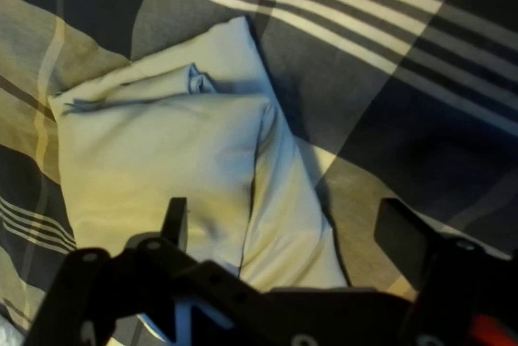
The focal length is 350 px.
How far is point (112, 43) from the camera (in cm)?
25.4
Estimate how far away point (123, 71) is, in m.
0.236
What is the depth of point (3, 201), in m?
0.391
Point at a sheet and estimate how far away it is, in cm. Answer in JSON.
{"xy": [158, 163], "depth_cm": 21.0}
